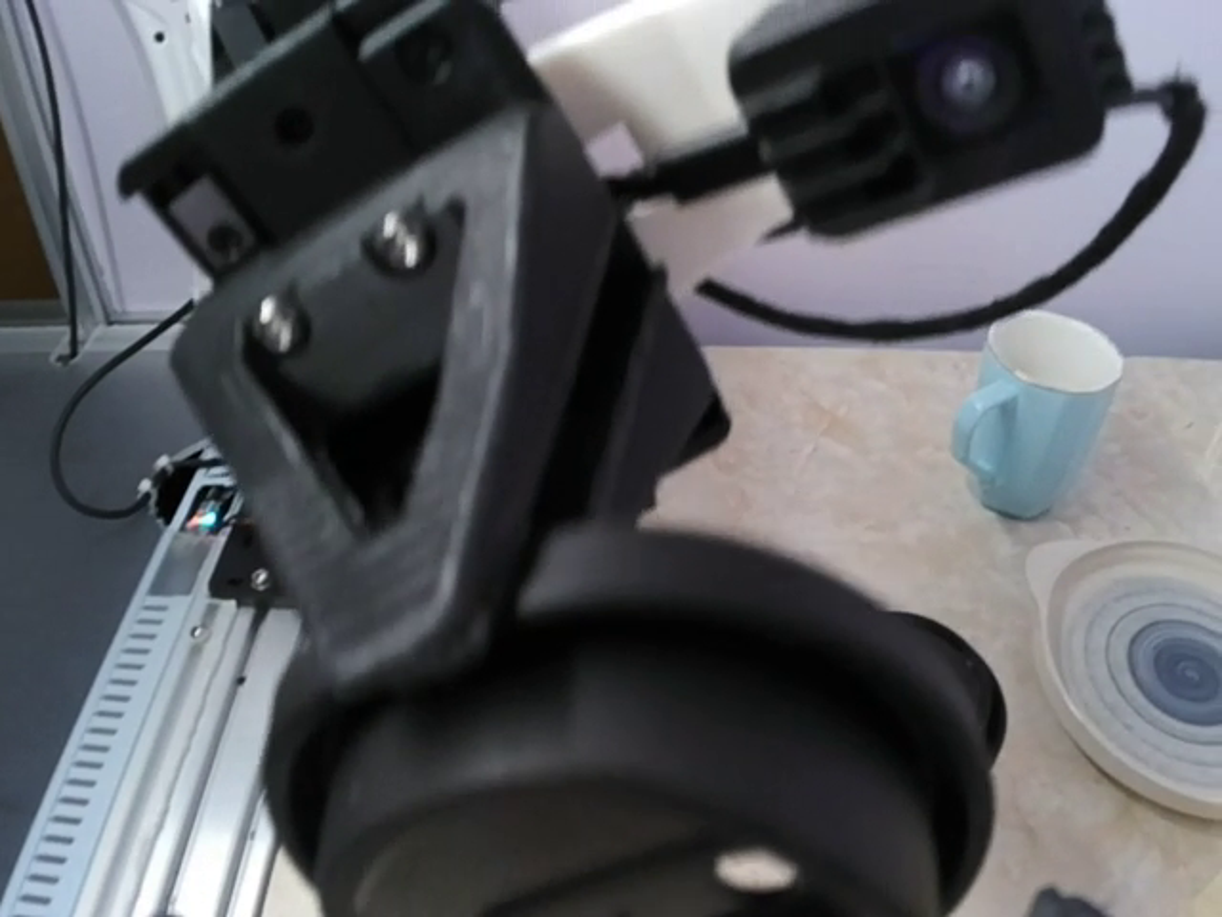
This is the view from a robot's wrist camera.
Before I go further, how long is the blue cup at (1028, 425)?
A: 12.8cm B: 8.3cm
A
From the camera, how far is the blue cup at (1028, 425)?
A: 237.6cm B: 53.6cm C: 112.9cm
B
